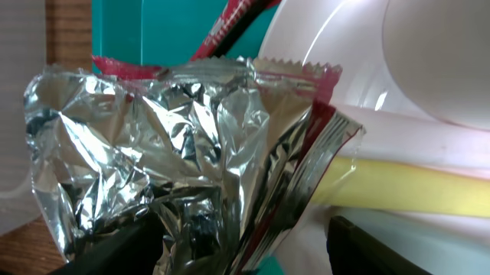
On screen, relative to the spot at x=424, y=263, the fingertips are higher.
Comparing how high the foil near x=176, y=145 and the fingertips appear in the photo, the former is higher.
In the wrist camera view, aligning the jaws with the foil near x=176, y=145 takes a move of 20 mm left and 38 mm up.
